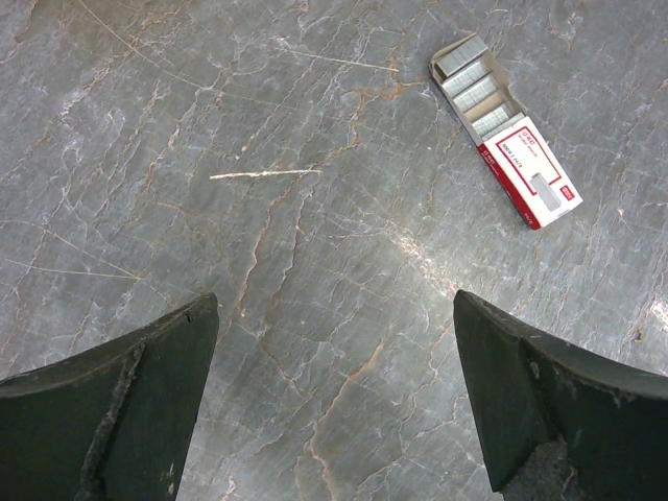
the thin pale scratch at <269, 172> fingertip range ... 14 cm.
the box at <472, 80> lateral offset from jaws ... 10 cm right.
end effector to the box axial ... 19 cm.
